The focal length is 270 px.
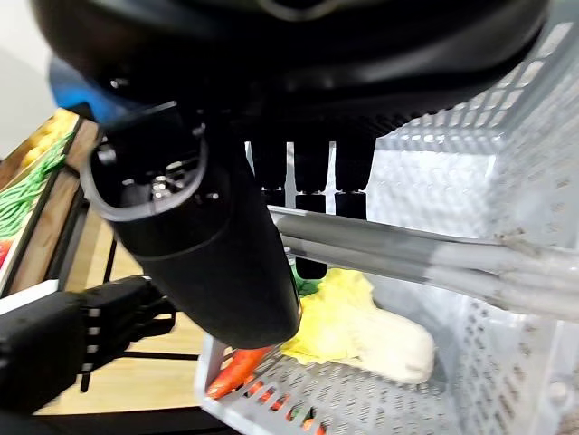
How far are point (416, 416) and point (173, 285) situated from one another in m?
0.301

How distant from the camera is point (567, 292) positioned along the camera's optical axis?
0.073 meters

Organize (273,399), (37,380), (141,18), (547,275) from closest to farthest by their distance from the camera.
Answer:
(141,18)
(547,275)
(37,380)
(273,399)

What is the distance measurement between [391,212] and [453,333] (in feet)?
0.504

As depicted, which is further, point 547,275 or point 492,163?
point 492,163

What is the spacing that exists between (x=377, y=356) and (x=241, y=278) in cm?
29.9

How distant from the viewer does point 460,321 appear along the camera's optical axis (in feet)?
0.978

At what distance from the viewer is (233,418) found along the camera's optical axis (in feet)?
0.786

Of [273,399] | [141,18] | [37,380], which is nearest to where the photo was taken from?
[141,18]

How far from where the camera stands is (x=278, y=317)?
81 mm

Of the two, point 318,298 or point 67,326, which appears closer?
point 67,326

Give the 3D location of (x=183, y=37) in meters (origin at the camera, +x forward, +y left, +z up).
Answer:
(0.041, 0.016, 0.028)

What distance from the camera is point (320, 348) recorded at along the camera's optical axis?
31.9 centimetres

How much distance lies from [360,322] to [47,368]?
0.273 m

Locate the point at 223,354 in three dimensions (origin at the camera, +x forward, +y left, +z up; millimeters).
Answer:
(273, 67, -129)

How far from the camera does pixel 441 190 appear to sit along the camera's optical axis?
1.095ft

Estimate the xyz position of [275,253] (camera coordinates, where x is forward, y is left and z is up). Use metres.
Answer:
(0.071, 0.004, -0.007)

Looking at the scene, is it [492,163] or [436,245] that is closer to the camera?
[436,245]

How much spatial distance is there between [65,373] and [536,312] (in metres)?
0.222

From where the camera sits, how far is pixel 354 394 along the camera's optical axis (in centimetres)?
29.1

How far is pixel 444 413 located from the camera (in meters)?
0.260

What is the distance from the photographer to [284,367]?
0.314 meters

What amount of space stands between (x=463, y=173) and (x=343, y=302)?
0.210 m
